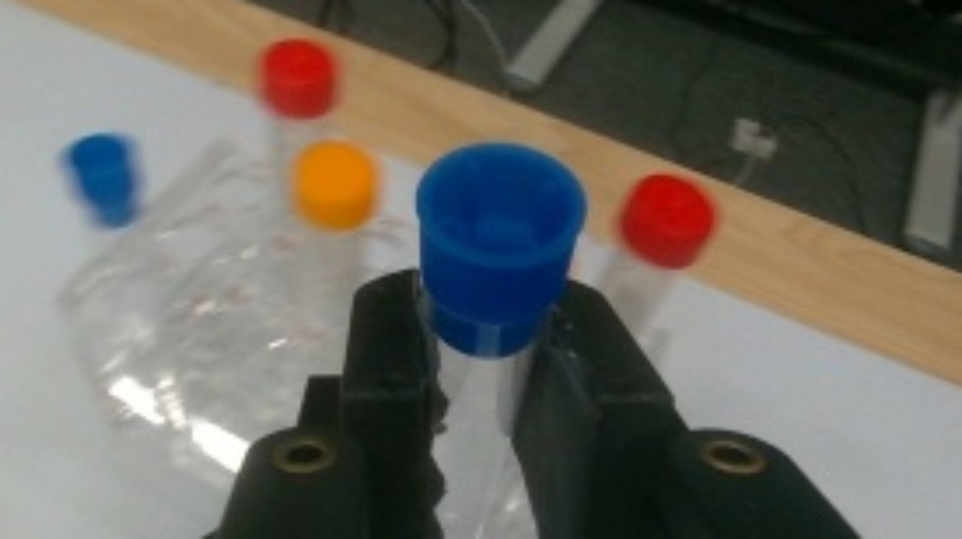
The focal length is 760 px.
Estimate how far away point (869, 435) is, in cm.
29.2
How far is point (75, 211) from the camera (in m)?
0.32
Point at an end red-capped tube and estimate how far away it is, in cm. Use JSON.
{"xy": [669, 218], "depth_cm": 16.9}
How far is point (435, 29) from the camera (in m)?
1.55
